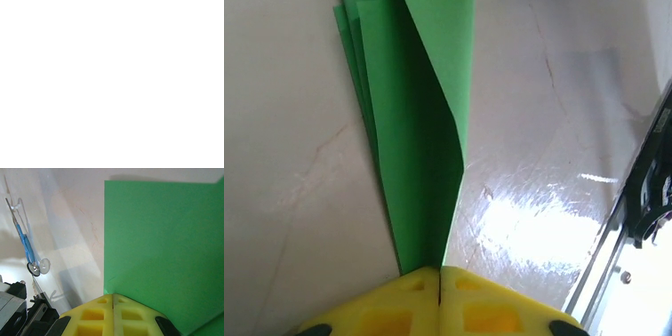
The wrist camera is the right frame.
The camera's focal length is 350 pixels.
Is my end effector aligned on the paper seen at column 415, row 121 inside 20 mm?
no
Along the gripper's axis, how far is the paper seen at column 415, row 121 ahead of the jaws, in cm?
about 0.9 cm
